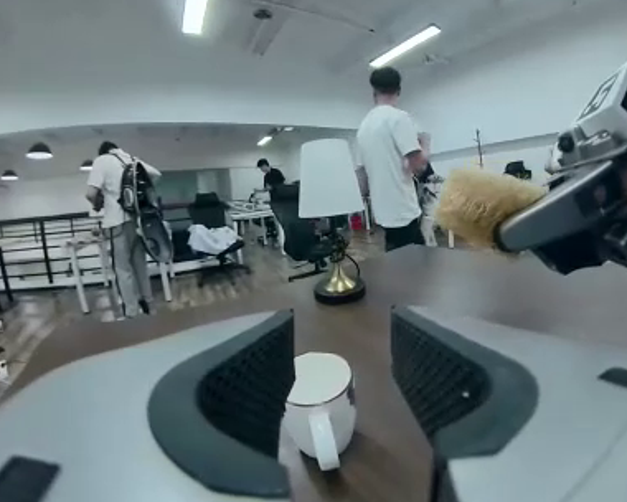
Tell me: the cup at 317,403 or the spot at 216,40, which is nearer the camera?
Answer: cup at 317,403
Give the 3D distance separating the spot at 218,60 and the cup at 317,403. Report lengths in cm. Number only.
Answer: 431
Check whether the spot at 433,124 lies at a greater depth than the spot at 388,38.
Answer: Yes.
